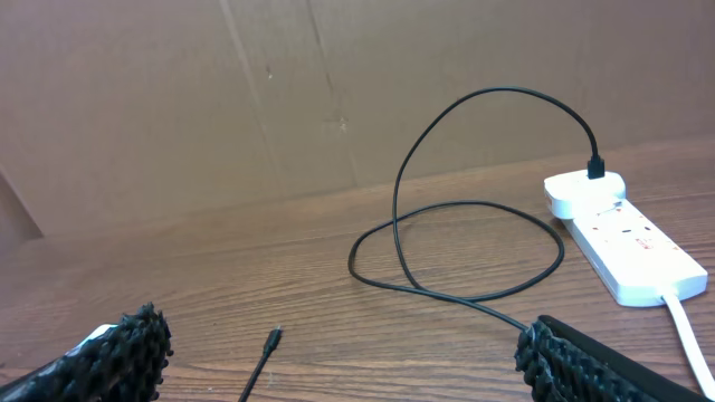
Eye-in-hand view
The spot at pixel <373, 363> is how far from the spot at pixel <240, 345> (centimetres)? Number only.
14.7
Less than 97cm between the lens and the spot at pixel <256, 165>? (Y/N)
Y
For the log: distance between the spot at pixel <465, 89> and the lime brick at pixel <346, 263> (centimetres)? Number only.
Not in this picture
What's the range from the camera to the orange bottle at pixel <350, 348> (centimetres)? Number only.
Not in view
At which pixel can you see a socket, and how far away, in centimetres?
<626, 236>, 33.0cm
